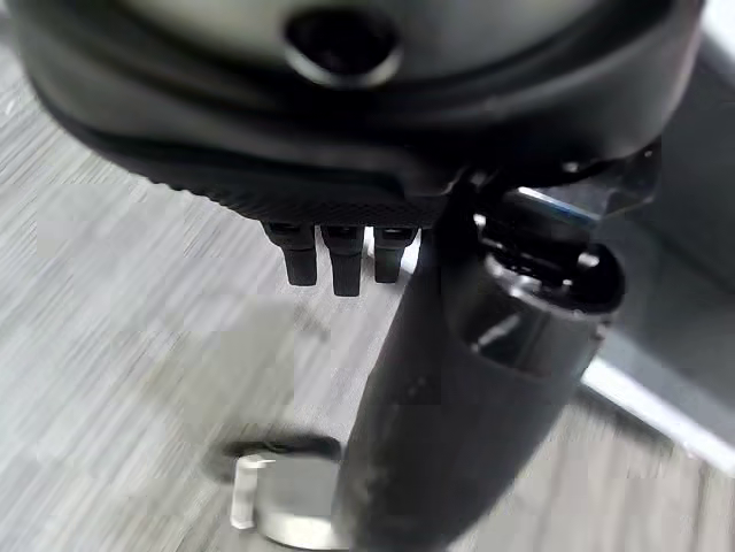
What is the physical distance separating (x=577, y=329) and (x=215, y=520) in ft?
1.739

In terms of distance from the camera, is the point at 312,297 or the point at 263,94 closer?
the point at 263,94

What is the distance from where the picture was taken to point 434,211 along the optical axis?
0.194 feet

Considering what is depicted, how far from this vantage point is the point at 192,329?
1.612 ft

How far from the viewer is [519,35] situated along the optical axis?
0.135ft

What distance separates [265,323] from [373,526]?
447 millimetres

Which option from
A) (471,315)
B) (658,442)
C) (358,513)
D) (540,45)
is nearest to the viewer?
(540,45)

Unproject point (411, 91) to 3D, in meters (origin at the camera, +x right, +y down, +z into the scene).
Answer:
(0.004, -0.026, 0.046)

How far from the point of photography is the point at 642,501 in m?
0.677

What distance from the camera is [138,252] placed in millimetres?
498

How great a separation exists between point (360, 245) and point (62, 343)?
520mm

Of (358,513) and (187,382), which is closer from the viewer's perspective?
(358,513)

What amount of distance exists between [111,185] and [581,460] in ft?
2.998

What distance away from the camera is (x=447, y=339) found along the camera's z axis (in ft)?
0.239

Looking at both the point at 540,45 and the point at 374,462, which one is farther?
the point at 374,462

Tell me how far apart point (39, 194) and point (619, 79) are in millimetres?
673

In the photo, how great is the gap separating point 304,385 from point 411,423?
0.428 m

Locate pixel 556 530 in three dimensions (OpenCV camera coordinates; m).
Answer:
(0.295, 0.412, 0.596)

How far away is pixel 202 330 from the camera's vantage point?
1.624 ft

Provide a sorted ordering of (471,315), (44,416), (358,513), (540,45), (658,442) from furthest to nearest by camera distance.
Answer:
(658,442)
(44,416)
(358,513)
(471,315)
(540,45)

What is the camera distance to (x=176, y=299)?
49.6cm

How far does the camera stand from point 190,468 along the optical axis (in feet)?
1.469

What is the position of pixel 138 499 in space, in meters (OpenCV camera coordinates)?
(-0.301, 0.257, 0.426)
